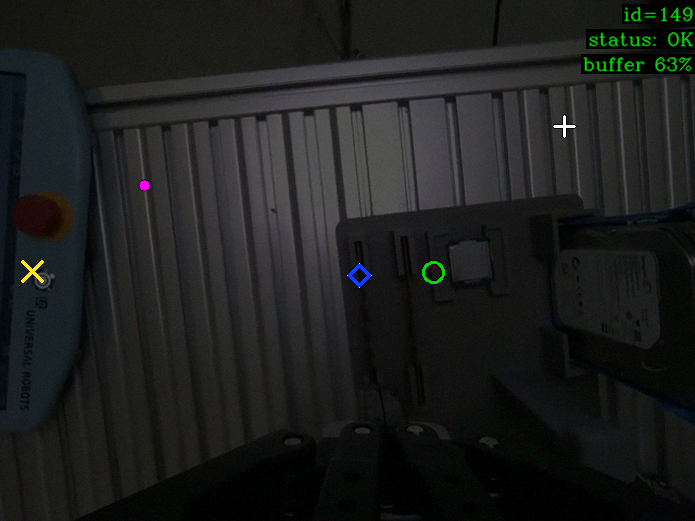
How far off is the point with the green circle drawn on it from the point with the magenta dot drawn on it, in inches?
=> 9.8
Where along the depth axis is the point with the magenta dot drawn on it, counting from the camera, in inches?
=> 14.0
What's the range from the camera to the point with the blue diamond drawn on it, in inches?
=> 13.2
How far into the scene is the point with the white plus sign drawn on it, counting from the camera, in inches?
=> 14.0
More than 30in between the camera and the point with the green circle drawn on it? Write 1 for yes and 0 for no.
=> 0
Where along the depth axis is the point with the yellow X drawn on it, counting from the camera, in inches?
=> 12.8
